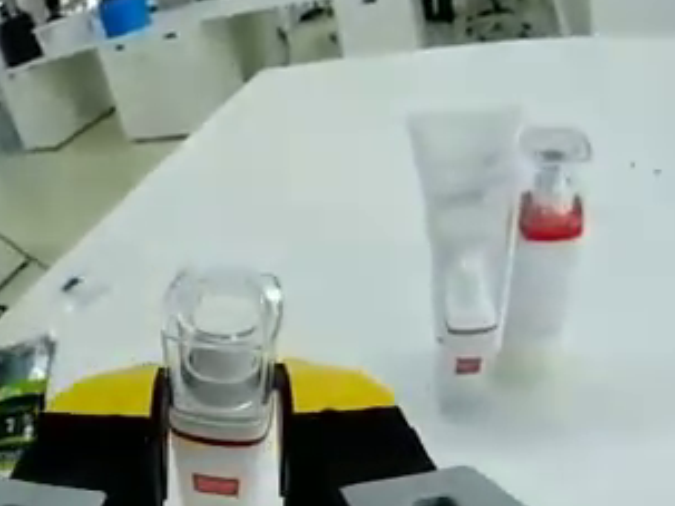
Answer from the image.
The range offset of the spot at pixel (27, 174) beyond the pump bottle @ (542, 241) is 8.5 ft.
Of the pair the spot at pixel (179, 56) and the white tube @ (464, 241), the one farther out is the spot at pixel (179, 56).
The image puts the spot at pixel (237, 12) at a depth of 7.8 ft.
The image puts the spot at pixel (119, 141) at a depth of 9.9 ft.
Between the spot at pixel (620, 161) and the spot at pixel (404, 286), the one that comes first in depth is the spot at pixel (404, 286).
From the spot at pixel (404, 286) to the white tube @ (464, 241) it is 0.5 ft.
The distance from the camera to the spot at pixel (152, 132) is 9.3 ft.
